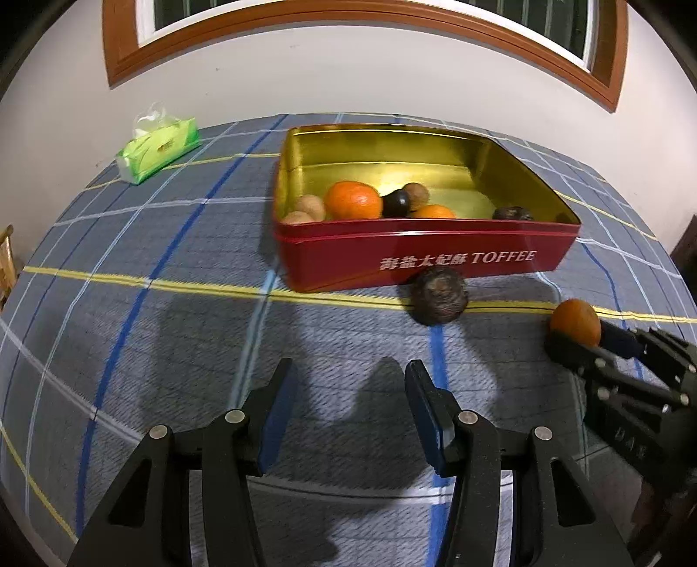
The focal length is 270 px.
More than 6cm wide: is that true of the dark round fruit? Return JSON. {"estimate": false}
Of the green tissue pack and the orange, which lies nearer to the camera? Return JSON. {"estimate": "orange"}
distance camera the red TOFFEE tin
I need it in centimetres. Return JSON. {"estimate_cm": 15.9}
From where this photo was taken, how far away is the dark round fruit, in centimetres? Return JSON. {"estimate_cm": 14.2}
